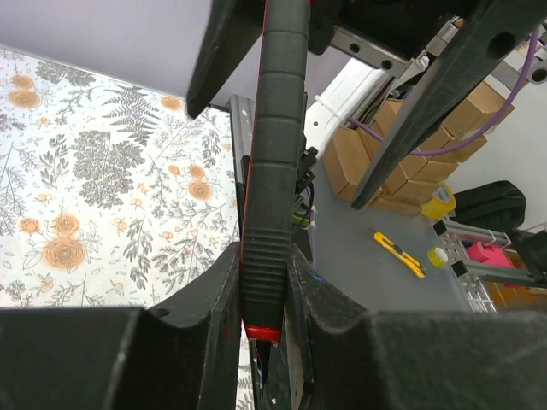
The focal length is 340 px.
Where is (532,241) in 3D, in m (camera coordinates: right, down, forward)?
(0.691, 0.086, 0.860)

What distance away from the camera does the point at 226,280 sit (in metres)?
0.096

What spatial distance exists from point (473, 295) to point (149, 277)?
0.671 meters

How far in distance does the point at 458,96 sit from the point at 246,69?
65.2 centimetres

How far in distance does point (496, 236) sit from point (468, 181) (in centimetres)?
171.2

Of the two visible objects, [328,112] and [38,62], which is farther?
[38,62]

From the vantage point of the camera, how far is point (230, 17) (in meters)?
0.140

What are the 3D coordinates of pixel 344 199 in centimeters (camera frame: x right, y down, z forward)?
(16.3, -1.8, 71.0)

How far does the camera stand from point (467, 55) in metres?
0.124

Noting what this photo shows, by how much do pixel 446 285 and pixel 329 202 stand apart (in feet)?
0.994

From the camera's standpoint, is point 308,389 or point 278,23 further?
point 278,23

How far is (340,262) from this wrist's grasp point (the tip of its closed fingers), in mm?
479

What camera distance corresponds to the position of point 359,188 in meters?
0.154

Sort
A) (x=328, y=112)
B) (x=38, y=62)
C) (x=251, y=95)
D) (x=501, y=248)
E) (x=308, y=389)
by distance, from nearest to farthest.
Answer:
(x=308, y=389) → (x=328, y=112) → (x=38, y=62) → (x=251, y=95) → (x=501, y=248)

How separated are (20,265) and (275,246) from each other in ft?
1.291

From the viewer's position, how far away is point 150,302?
16.42 inches

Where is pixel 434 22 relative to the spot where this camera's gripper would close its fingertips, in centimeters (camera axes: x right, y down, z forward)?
(8.1, -10.6, 0.8)

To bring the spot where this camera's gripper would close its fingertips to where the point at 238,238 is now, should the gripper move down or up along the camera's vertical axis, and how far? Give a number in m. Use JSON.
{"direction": "down", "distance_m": 0.031}

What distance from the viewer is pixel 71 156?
49.1 cm

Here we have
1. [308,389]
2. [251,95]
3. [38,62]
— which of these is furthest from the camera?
[251,95]

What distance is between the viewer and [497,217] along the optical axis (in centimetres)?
206.9

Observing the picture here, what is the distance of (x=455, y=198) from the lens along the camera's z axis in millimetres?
2319

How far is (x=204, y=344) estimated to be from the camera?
0.046m

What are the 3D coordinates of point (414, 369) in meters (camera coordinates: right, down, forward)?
(0.013, 0.015, 0.030)

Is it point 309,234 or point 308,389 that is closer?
point 308,389

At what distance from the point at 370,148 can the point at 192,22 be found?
44.9 cm

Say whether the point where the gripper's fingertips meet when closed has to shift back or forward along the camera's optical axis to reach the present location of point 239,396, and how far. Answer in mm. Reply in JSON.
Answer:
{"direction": "forward", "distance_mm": 249}
